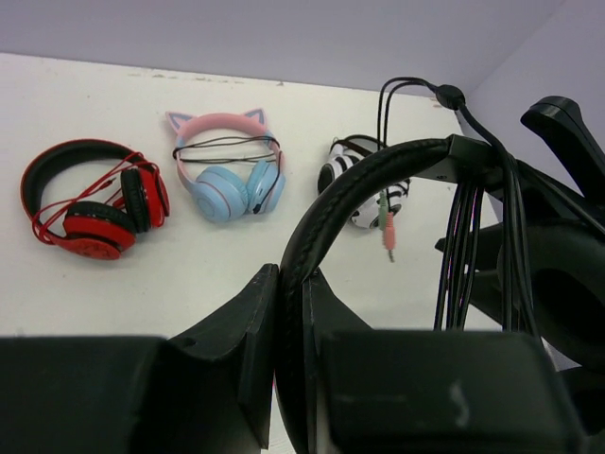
the ear cup at pixel 221,194 measured width = 75 millimetres
Euclidean distance the headphones at pixel 99,231 to the ear cup at pixel 221,194 = 161 millimetres
true width of the headphones at pixel 99,231 = 178 millimetres
